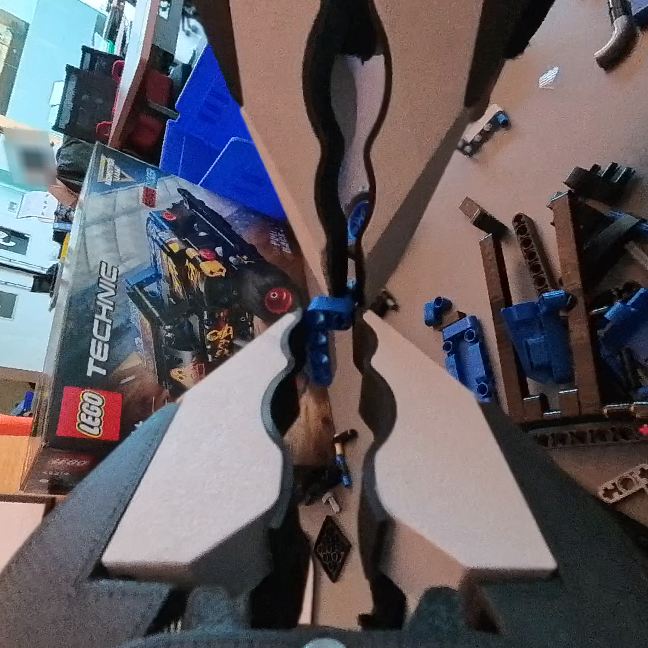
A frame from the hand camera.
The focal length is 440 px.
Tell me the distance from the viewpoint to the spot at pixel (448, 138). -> Approx. 0.114 metres.
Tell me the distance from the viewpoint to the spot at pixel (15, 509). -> Approx. 0.268 metres.
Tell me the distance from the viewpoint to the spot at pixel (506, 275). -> Approx. 0.225 metres.
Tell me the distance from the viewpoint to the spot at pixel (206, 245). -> Approx. 0.371 metres.
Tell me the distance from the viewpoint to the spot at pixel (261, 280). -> Approx. 0.387 metres.
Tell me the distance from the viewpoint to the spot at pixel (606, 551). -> Approx. 0.062 metres.
